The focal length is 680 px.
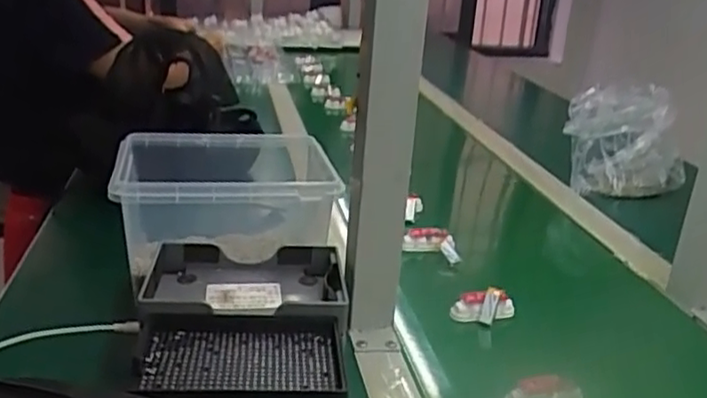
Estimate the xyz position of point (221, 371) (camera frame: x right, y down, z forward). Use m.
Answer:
(-0.089, 0.117, 0.458)

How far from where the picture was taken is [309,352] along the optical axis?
0.480 meters

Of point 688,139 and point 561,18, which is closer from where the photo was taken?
point 688,139

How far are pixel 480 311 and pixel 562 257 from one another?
44.8 centimetres

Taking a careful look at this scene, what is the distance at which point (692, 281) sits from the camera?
0.657 m

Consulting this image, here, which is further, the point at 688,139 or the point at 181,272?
the point at 688,139

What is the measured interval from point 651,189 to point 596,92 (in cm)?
15.6

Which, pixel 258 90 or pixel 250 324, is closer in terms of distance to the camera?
pixel 250 324

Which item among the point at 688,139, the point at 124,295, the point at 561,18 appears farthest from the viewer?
the point at 561,18

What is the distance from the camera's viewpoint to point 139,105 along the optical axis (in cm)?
89.1

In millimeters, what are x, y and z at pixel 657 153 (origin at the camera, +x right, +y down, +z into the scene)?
(432, -65, 963)

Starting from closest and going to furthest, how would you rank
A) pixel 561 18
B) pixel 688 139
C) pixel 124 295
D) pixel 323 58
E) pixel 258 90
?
pixel 124 295 < pixel 688 139 < pixel 258 90 < pixel 323 58 < pixel 561 18

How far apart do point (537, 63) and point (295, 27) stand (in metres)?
0.996

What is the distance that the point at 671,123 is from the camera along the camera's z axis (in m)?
0.958

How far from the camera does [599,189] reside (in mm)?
946

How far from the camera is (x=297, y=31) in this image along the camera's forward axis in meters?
2.159

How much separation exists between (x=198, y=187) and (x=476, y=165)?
6.399 feet

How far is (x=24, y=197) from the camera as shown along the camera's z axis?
149.8 centimetres

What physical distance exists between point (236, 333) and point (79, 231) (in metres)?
0.397

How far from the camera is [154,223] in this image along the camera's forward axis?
73.9 centimetres

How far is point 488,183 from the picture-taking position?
2345 mm

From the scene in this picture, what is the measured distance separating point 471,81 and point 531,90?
244 mm

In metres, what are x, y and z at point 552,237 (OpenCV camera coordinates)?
(0.296, 0.058, 1.011)
